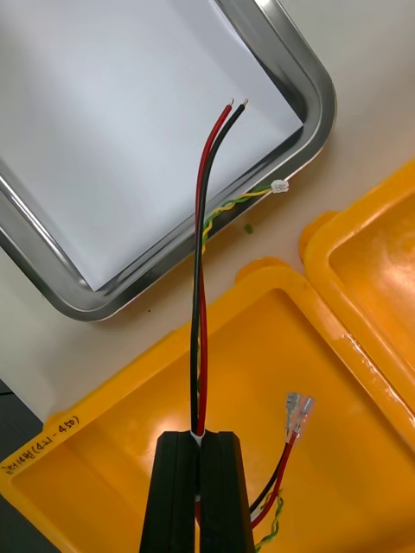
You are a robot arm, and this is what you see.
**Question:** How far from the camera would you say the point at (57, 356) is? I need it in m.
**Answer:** 0.325

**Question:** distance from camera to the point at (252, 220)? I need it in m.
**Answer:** 0.271

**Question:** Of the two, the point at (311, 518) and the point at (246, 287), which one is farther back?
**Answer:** point at (311, 518)

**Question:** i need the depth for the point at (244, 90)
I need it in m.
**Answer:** 0.243

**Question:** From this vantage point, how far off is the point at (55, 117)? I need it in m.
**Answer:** 0.266

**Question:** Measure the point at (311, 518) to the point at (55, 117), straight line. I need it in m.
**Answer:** 0.433

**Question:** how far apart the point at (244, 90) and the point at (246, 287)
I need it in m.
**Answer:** 0.143

